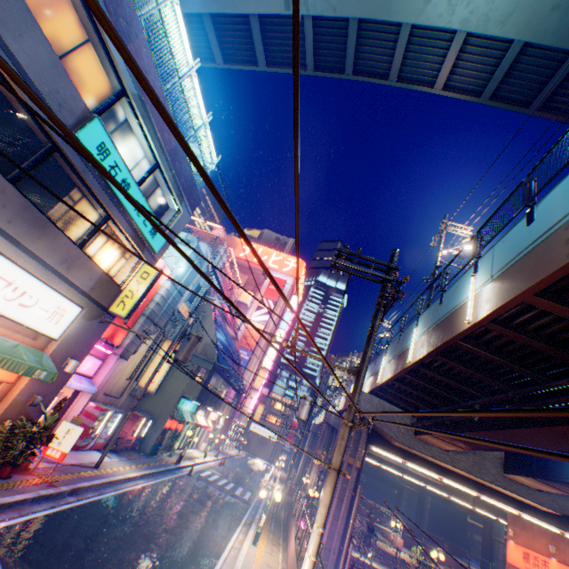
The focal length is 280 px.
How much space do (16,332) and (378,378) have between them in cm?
1719

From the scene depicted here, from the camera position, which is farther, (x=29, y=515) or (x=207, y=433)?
(x=207, y=433)

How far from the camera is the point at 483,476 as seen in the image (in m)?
17.5

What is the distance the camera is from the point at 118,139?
394 inches

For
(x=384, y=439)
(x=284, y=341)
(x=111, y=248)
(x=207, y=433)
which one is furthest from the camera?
(x=207, y=433)

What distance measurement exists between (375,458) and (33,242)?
35142 mm

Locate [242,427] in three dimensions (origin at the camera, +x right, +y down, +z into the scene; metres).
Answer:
(-7.50, 25.33, 50.50)

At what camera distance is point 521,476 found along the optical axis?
53.4 ft

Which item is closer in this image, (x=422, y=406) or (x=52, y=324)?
(x=52, y=324)

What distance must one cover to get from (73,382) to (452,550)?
6617 centimetres

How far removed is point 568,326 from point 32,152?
15232 millimetres

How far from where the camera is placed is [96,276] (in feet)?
33.9

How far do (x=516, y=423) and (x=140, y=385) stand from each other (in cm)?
1905

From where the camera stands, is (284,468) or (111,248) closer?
(111,248)

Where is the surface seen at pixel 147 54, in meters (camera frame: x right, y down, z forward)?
(-4.45, -7.45, 9.23)

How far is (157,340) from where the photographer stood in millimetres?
18625

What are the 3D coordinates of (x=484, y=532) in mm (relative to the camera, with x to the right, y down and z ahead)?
(31931, 39578, 45312)

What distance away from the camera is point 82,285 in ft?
32.5

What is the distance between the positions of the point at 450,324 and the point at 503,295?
9.60 feet

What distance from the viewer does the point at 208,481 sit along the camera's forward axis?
816 inches

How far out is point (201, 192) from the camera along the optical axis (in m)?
78.2

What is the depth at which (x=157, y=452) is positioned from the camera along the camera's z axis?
20453 mm

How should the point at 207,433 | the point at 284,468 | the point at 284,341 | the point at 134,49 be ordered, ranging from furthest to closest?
the point at 284,468 → the point at 207,433 → the point at 134,49 → the point at 284,341
